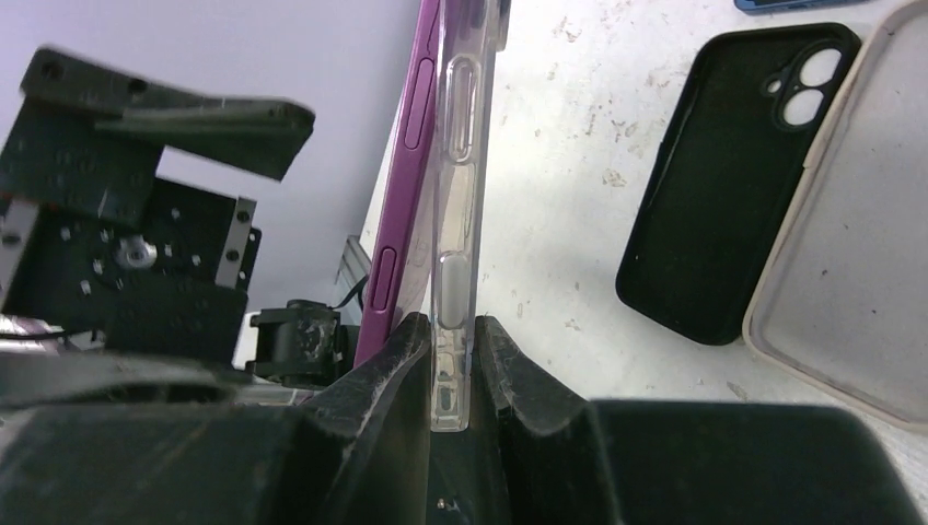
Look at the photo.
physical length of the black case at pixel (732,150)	15.2 centimetres
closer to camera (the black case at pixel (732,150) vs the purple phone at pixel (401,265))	the purple phone
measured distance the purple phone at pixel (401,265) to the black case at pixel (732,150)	20.0 centimetres
